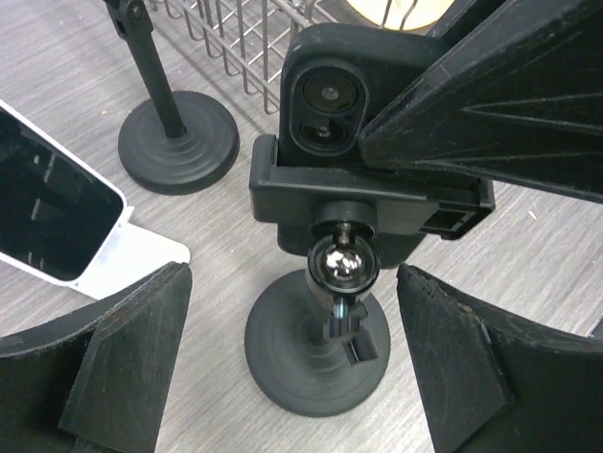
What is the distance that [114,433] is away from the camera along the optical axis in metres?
0.088

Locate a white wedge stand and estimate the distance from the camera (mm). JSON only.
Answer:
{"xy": [127, 257], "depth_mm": 306}

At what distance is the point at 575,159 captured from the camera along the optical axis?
9.8 cm

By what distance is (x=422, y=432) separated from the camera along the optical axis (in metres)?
0.272

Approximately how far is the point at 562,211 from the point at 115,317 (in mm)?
396

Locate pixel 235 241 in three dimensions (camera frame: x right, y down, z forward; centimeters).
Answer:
(-5.7, 1.3, 32.5)

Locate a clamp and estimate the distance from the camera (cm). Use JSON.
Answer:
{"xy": [368, 193], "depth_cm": 13.4}

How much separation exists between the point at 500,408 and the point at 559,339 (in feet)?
0.060

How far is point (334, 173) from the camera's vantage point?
5.37 inches

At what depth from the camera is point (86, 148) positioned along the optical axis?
1.165 feet

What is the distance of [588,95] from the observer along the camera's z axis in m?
0.084

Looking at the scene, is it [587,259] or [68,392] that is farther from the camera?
[587,259]

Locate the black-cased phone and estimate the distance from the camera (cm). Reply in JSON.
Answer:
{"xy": [326, 107], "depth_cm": 11.6}

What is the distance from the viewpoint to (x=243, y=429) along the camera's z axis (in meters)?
0.267

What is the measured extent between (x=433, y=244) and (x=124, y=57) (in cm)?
37.4

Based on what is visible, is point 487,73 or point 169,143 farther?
point 169,143

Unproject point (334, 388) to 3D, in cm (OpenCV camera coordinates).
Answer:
(2.3, 11.5, 26.6)

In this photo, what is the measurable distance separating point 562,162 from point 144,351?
0.125 metres

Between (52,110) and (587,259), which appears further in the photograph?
(52,110)

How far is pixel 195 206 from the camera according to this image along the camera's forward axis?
1.104 ft
